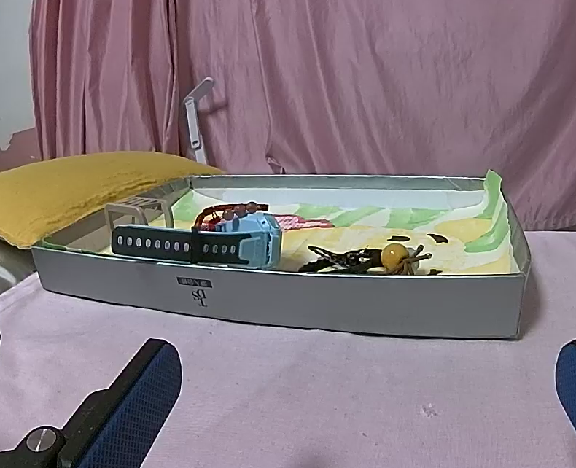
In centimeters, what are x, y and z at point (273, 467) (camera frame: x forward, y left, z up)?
(15.3, 0.8, -8.8)

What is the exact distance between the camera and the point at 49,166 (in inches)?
30.91

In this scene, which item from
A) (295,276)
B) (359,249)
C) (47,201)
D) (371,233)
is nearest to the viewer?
(295,276)

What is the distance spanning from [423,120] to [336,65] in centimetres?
33.4

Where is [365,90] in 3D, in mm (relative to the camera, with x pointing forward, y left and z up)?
(1365, -240, 460)

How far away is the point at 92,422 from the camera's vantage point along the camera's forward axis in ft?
0.259

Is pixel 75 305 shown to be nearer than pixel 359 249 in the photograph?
Yes

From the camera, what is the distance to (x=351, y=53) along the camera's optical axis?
1.345 m

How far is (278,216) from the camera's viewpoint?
1.456 feet

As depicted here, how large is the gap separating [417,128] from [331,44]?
393mm

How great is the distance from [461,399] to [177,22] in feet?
5.320

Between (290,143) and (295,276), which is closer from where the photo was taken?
(295,276)

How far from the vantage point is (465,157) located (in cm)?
129.8

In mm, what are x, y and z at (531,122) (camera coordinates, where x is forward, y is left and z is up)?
(1175, -726, 336)

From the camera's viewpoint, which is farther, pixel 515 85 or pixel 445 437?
pixel 515 85

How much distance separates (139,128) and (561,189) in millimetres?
1531

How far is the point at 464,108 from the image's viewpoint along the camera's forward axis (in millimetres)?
1257

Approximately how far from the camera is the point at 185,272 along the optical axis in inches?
9.97

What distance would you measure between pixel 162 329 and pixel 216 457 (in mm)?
112

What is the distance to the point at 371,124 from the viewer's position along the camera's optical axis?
1.390 metres

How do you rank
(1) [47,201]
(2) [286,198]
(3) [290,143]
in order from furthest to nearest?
(3) [290,143] > (1) [47,201] > (2) [286,198]

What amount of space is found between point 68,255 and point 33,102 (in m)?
1.981

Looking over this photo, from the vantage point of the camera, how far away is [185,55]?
1.523m
